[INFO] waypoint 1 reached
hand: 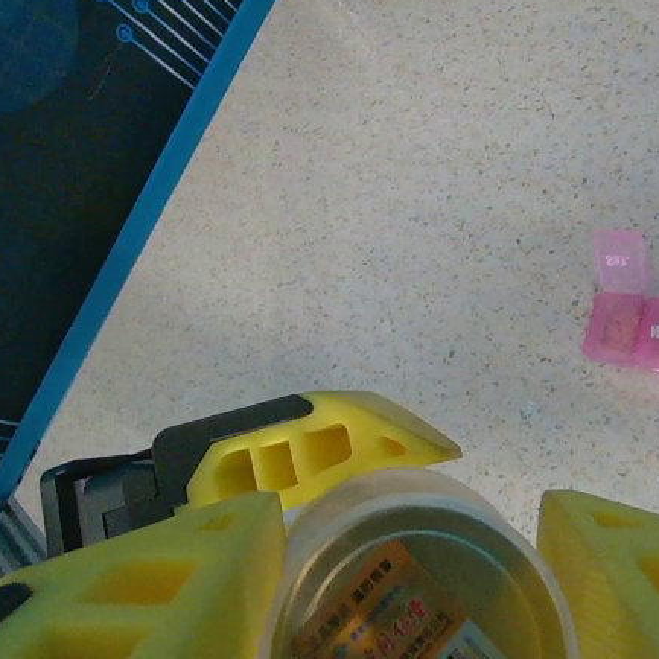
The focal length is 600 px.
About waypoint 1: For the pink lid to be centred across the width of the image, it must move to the left.
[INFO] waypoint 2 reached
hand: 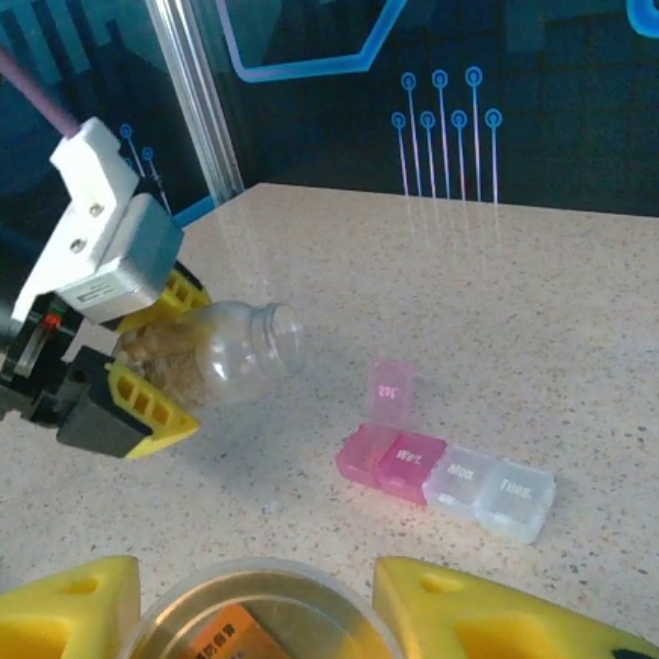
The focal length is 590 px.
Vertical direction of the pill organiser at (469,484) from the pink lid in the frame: down
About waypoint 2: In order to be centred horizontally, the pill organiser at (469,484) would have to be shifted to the left.
